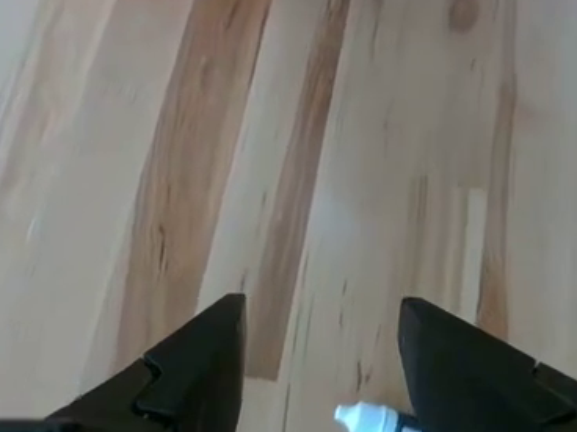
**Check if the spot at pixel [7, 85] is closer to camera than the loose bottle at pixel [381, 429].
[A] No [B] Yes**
A

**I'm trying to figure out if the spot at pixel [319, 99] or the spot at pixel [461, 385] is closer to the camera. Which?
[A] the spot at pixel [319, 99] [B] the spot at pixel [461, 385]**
B

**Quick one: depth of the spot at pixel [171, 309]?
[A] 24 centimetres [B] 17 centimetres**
A

